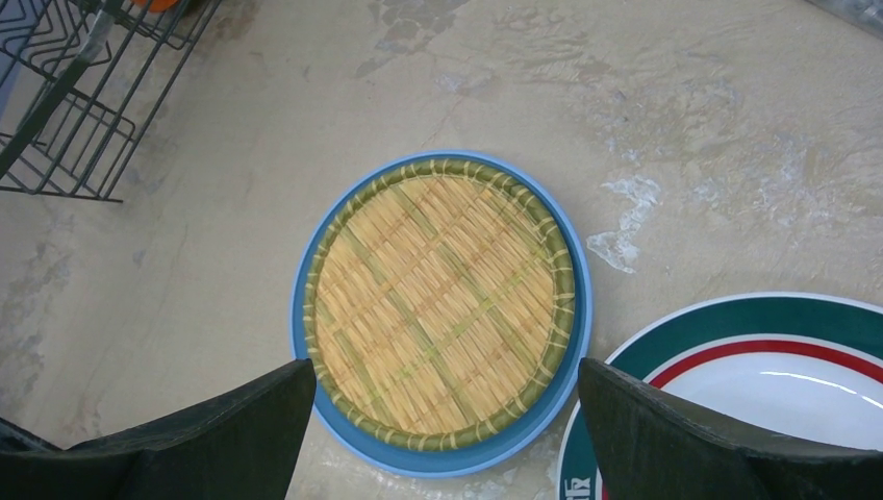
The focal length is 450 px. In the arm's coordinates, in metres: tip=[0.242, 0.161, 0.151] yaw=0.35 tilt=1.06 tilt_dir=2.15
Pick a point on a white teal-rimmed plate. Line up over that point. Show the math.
White teal-rimmed plate: at (771, 356)
Where the gripper would land: (523, 374)
Offset right in the picture ≈ 0.119 m
Offset up in the picture ≈ 0.005 m
Picture right, in the arm's axes = (cos(yaw), sin(yaw)) = (cos(0.35), sin(0.35)) = (0.939, 0.343)
Picture up, in the arm's axes = (-sin(yaw), cos(yaw)) = (-0.343, 0.939)
Move = offset right × picture right + offset up × picture up = 0.119 × (0.939, 0.343) + 0.005 × (-0.343, 0.939) = (0.110, 0.046) m
Goal = tip + move = (0.242, 0.161) + (0.110, 0.046) = (0.352, 0.207) m
Length of the move = √(0.110² + 0.046²) = 0.119 m
Lined up before moving (within 0.02 m)? 0.119 ≥ 0.02, so no
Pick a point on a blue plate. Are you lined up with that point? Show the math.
Blue plate: at (421, 464)
Where the gripper would land: (523, 374)
Offset right in the picture ≈ -0.061 m
Offset up in the picture ≈ -0.048 m
Picture right, in the arm's axes = (cos(yaw), sin(yaw)) = (cos(0.35), sin(0.35)) = (0.939, 0.343)
Picture up, in the arm's axes = (-sin(yaw), cos(yaw)) = (-0.343, 0.939)
Move = offset right × picture right + offset up × picture up = -0.061 × (0.939, 0.343) + (-0.048) × (-0.343, 0.939) = (-0.041, -0.066) m
Goal = tip + move = (0.242, 0.161) + (-0.041, -0.066) = (0.201, 0.095) m
Length of the move = √((-0.041)² + (-0.066)²) = 0.078 m
Lined up (within 0.02 m)? 0.078 ≥ 0.02, so no
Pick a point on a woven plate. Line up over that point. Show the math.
Woven plate: at (439, 286)
Where the gripper would land: (523, 374)
Offset right in the picture ≈ -0.053 m
Offset up in the picture ≈ 0.056 m
Picture right, in the arm's axes = (cos(yaw), sin(yaw)) = (cos(0.35), sin(0.35)) = (0.939, 0.343)
Picture up, in the arm's axes = (-sin(yaw), cos(yaw)) = (-0.343, 0.939)
Move = offset right × picture right + offset up × picture up = -0.053 × (0.939, 0.343) + 0.056 × (-0.343, 0.939) = (-0.069, 0.034) m
Goal = tip + move = (0.242, 0.161) + (-0.069, 0.034) = (0.173, 0.195) m
Length of the move = √((-0.069)² + 0.034²) = 0.077 m
Lined up before moving (within 0.02 m)? 0.077 ≥ 0.02, so no
